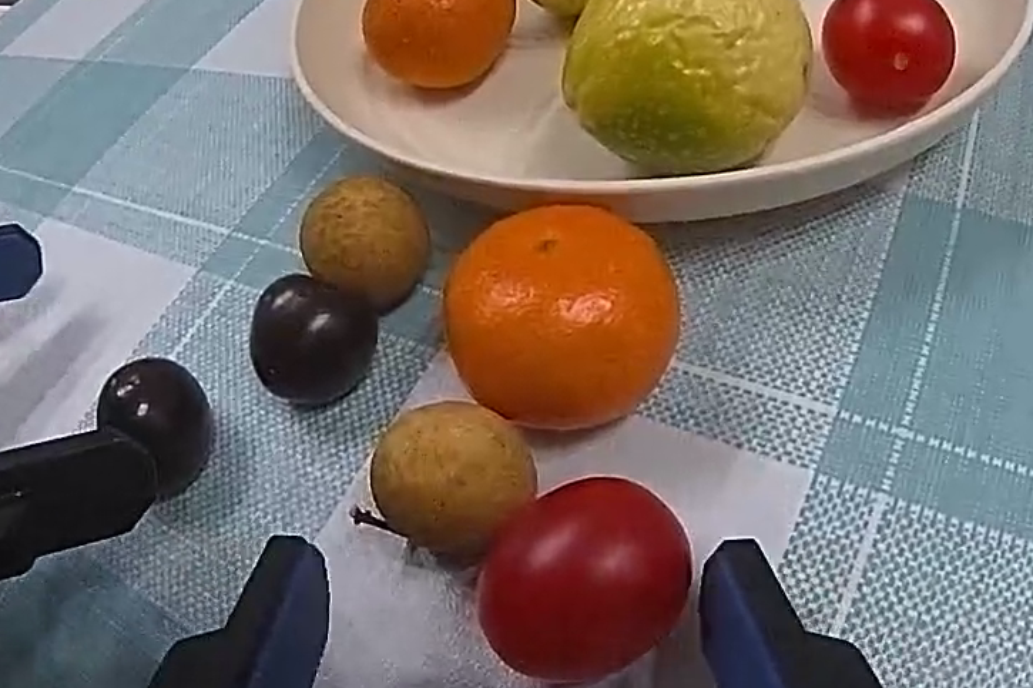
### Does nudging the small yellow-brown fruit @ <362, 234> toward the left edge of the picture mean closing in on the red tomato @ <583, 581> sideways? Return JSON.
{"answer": "no"}

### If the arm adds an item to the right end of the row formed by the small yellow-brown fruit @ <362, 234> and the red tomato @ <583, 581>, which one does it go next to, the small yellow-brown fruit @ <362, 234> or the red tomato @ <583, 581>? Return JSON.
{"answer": "the red tomato"}

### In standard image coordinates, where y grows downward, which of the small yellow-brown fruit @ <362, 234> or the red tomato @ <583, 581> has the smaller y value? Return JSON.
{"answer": "the small yellow-brown fruit"}

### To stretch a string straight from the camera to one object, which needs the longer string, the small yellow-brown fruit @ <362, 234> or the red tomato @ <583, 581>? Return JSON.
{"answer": "the small yellow-brown fruit"}

